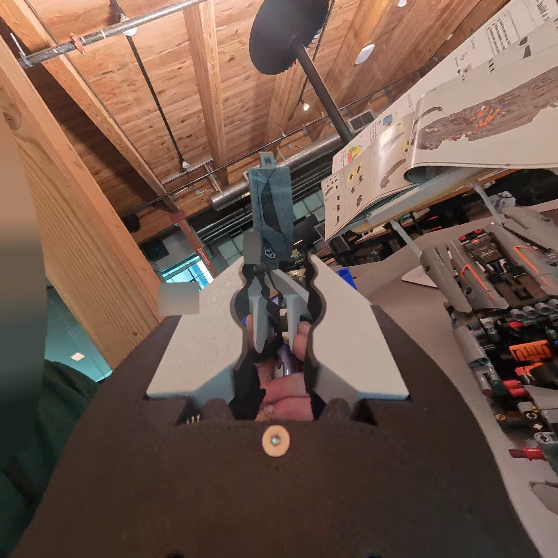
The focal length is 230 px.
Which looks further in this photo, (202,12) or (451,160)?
(202,12)

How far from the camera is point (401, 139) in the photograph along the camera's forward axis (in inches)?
18.87

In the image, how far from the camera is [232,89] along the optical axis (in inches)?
132.02

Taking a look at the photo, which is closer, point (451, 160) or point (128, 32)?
point (451, 160)

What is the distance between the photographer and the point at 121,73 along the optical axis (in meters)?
2.400

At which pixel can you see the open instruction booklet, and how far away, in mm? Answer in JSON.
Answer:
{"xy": [392, 163], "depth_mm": 470}

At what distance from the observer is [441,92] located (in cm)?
42.3

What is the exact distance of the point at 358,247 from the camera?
383.0 centimetres

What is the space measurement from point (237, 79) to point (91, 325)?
393.2cm

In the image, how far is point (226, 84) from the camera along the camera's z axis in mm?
3235

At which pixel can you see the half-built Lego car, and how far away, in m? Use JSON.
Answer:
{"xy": [501, 317], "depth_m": 0.214}

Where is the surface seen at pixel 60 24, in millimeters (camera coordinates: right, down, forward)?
(-1710, -1990, 1833)

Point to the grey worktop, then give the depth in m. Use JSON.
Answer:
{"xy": [386, 280], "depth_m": 0.629}

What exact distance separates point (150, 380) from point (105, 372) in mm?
3958

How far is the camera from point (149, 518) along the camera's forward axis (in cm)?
4.0

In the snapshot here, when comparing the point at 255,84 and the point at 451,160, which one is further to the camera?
the point at 255,84

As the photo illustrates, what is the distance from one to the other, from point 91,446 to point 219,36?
3761 millimetres

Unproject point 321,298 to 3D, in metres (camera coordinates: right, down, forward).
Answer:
(0.018, 0.008, 0.098)

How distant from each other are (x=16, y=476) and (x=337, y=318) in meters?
0.342

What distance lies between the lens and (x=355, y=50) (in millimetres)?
3628
